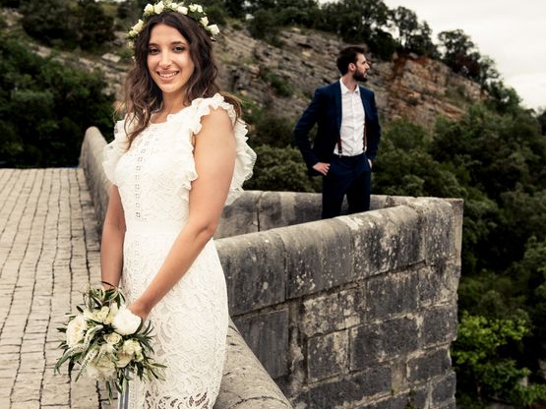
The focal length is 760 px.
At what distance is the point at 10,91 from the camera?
3156cm

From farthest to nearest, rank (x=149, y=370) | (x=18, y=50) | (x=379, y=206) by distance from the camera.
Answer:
(x=18, y=50), (x=379, y=206), (x=149, y=370)

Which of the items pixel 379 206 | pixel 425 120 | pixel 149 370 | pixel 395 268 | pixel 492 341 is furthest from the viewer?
pixel 425 120

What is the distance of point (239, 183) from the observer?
2769 millimetres

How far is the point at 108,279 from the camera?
2.68 meters

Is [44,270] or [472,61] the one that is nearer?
[44,270]

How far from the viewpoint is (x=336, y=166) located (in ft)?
20.0

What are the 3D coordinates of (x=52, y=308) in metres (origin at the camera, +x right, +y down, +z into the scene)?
(-1.61, 0.76, 5.60)

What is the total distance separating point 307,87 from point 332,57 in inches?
159

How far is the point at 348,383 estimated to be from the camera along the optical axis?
5.64 metres

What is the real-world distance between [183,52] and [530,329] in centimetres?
2625

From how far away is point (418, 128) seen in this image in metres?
40.3

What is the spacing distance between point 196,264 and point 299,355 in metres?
2.98

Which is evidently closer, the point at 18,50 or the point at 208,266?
the point at 208,266

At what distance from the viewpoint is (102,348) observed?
7.36 ft

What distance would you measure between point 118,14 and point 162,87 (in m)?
45.8

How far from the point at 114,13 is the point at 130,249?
45860mm

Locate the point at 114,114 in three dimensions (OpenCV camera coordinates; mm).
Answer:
(-630, -358, 3034)

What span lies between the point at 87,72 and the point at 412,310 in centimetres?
3193

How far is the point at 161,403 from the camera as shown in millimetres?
2506

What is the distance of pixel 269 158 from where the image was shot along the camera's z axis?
75.1ft

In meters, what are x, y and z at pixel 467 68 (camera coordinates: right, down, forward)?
(15.34, -10.73, 59.63)

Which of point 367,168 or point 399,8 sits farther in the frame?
point 399,8
